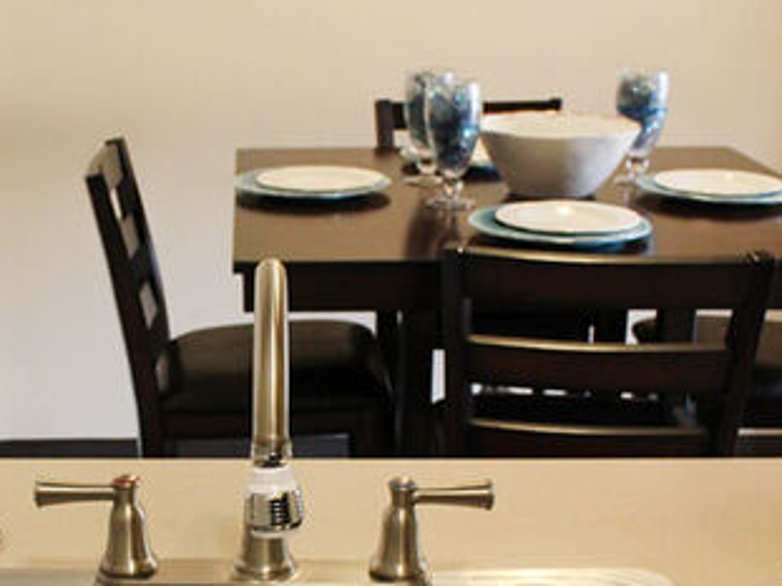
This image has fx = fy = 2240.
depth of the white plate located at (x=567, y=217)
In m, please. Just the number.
3.08
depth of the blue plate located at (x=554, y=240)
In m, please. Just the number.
3.00
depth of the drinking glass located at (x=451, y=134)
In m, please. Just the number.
3.21
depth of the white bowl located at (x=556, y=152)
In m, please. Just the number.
3.19
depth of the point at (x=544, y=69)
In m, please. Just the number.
4.13
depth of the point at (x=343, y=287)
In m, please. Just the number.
2.98
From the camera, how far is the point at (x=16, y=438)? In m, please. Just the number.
4.44
